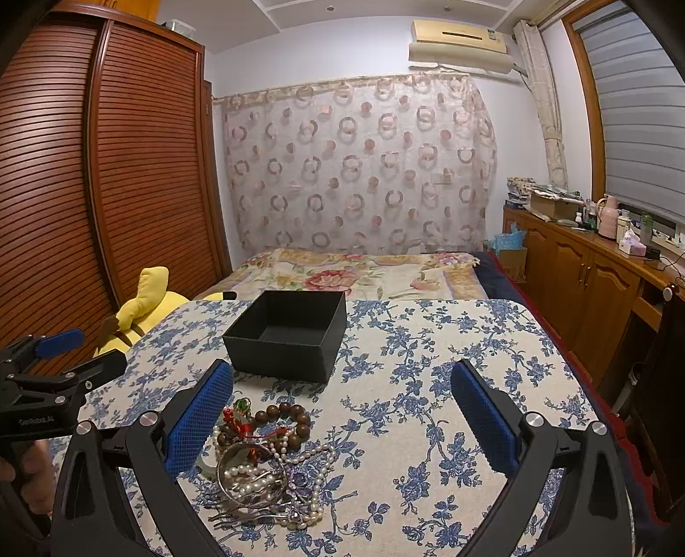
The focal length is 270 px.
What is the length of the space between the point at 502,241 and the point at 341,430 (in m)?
1.857

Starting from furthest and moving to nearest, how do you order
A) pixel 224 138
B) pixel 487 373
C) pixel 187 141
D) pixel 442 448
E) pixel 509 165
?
pixel 224 138 → pixel 509 165 → pixel 187 141 → pixel 487 373 → pixel 442 448

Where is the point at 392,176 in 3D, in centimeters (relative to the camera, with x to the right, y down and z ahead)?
(40.0, -81.7, 200.3)

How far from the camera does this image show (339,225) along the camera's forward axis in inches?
86.83

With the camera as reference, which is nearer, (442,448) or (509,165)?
(442,448)

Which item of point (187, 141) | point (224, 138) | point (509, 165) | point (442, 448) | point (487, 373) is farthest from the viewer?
point (224, 138)

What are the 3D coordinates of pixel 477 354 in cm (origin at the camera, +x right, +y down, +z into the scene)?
(17.3, 9.7, 30.3)

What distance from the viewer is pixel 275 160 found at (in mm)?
2056

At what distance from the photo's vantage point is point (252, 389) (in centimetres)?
28.6

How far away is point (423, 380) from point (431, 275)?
1030 millimetres

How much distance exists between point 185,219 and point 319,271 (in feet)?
2.468

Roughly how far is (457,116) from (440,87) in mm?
287

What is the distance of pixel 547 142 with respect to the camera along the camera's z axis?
140.2cm

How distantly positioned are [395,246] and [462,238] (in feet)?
1.917

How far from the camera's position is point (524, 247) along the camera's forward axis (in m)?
1.605

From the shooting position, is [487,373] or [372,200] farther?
[372,200]

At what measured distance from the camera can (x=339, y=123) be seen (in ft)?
6.219

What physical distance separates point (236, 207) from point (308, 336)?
7.211 feet

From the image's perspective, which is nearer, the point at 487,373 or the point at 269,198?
the point at 487,373

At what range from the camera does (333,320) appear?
0.316 m

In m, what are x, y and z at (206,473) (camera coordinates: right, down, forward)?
(-0.127, 0.180, 0.176)

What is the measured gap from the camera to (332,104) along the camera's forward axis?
1.838 metres

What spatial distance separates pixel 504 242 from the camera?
5.379ft
